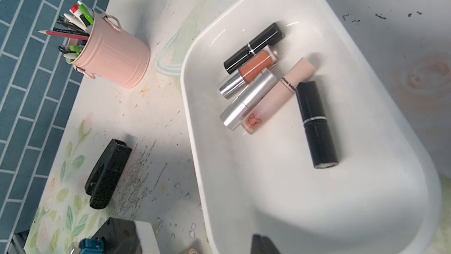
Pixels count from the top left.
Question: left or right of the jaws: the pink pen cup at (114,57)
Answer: Left.

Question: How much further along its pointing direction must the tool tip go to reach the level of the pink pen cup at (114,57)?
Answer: ~374 mm.

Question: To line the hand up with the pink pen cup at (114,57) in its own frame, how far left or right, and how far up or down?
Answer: 130 mm to the left and 64 mm down.

